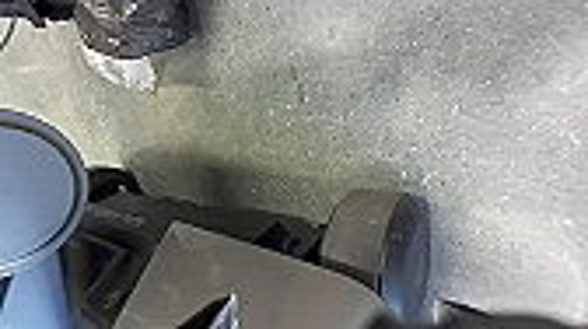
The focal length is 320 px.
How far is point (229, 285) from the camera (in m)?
0.230
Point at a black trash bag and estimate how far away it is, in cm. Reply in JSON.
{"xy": [131, 29], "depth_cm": 36.6}
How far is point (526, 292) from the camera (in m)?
0.305
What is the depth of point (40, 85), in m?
0.785
